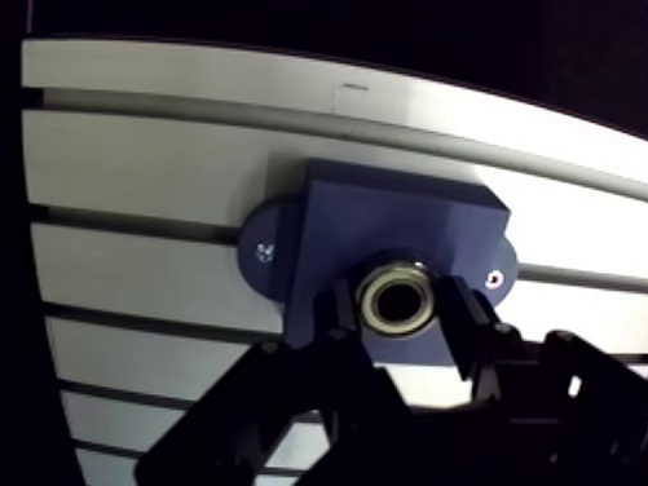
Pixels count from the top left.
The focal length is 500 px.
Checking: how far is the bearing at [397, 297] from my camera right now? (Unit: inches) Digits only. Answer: 7.0
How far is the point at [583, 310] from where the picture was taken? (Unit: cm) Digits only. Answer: 23.1
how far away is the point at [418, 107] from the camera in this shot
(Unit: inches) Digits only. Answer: 7.1
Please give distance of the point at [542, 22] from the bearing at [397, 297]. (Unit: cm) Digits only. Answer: 12.3
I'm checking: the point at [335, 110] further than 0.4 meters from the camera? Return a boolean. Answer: false
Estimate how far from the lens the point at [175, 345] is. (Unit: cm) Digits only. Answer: 22.3
